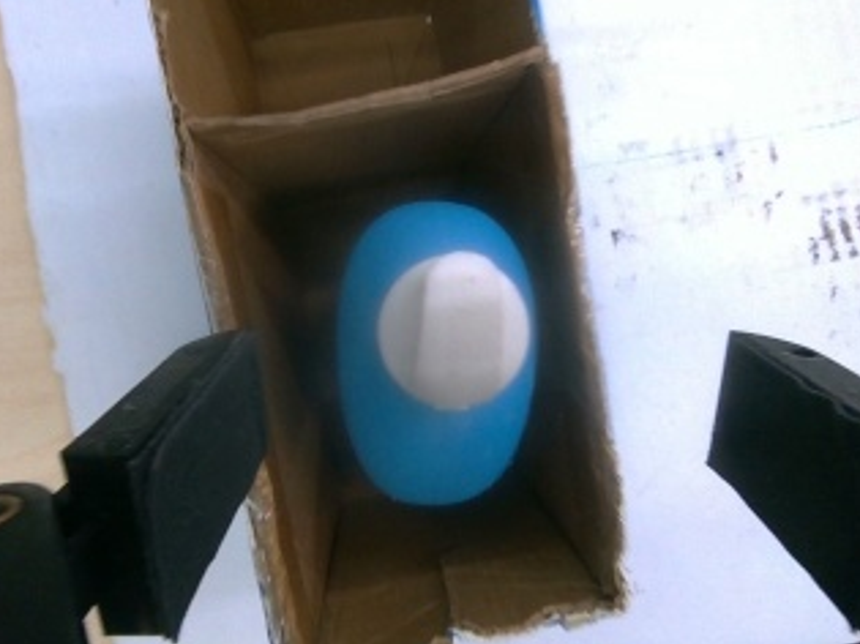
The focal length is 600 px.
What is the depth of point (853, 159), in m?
0.335
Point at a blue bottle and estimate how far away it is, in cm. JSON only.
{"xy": [438, 367], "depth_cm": 12.6}
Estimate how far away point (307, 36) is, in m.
0.306
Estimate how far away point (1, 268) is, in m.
0.309
